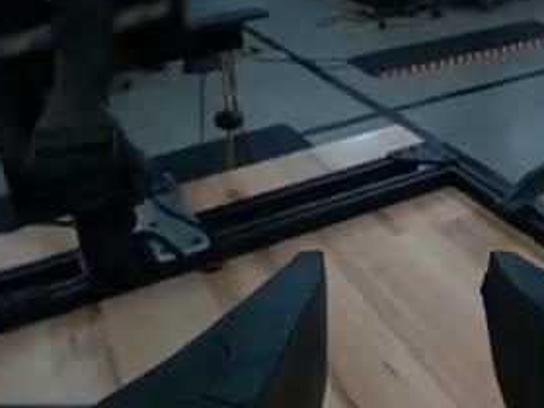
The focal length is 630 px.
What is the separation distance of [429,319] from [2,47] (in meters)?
0.36

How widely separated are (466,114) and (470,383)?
8.492ft

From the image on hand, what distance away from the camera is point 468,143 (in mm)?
2602

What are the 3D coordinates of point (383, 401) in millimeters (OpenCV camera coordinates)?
(80, 139, 451)

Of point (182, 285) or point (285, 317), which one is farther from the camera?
point (182, 285)

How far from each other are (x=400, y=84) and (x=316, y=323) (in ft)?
10.93

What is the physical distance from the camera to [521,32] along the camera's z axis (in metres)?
3.79

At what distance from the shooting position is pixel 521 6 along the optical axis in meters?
4.27

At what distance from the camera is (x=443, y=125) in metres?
2.77

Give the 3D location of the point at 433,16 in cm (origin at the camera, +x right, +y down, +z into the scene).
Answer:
(114.2, -131.9, 430.5)

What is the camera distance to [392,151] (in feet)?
2.44

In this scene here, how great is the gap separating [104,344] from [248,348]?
1.654 ft

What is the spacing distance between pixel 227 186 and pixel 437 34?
356.0 cm

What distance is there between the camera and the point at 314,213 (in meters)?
0.66

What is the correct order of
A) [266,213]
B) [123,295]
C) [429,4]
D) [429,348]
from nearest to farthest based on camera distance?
1. [429,348]
2. [123,295]
3. [266,213]
4. [429,4]

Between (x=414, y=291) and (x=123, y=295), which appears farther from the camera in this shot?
(x=123, y=295)

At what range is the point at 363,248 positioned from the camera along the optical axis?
2.012ft

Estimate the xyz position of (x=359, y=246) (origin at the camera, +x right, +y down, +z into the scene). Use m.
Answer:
(0.087, 0.042, 0.617)

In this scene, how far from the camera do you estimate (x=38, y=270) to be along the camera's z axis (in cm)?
62.2

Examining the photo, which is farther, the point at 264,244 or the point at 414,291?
the point at 264,244

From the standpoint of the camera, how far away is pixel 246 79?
364.8 cm

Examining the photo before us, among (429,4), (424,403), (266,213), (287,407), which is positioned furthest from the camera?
(429,4)

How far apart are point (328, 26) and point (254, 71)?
2.946 ft
